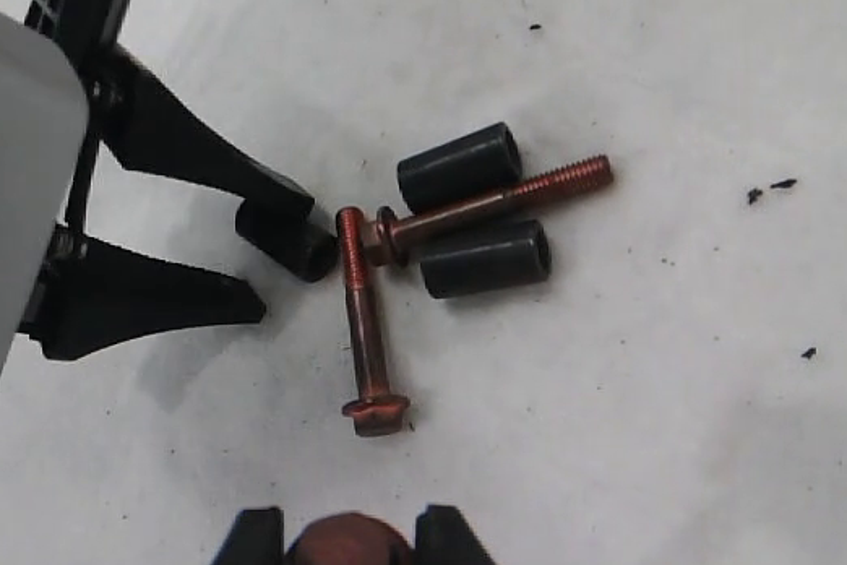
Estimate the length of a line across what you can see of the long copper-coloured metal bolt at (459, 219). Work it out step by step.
True span ≈ 7.1 cm
Opposite edges: (364, 243), (608, 183)
Apparent span = √((608 - 364)² + (243 - 183)²) = 251 px
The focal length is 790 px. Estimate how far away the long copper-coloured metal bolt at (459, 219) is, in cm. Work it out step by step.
Distance = focal length · true span / apparent span = 790 · 7.1 / 251 = 22.3 cm
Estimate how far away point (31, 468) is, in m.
0.31
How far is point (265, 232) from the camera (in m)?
0.25
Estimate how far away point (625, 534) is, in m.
0.20
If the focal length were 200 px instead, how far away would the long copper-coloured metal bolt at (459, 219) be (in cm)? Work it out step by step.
Distance = focal length · true span / apparent span = 200 · 7.1 / 251 = 5.7 cm
